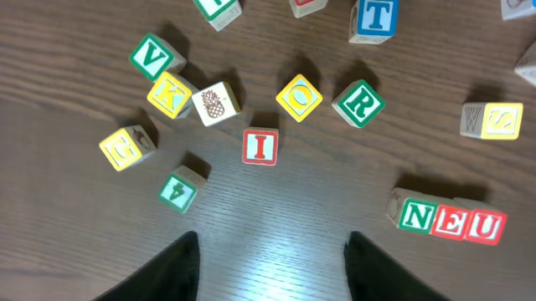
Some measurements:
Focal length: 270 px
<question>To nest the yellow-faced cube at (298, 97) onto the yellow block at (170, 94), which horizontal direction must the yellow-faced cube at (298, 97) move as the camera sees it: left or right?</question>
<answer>left</answer>
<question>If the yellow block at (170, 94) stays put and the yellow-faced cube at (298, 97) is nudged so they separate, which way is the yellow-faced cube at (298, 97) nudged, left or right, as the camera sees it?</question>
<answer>right</answer>
